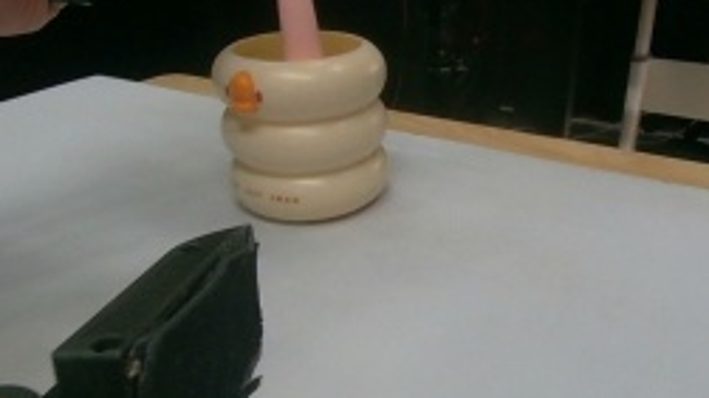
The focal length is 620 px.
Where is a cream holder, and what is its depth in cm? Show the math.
Location: (303, 117)
Endpoints: (224, 131), (384, 123)
Span in pixels = sqrt((384 - 224)^2 + (131 - 123)^2) = 160 px
Actual span ≈ 9.4 cm
Depth = focal length * actual span / span in pixels = 620 * 9.4 / 160 = 36.4 cm
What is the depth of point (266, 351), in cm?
27.6
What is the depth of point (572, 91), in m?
1.718
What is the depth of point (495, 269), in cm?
33.4
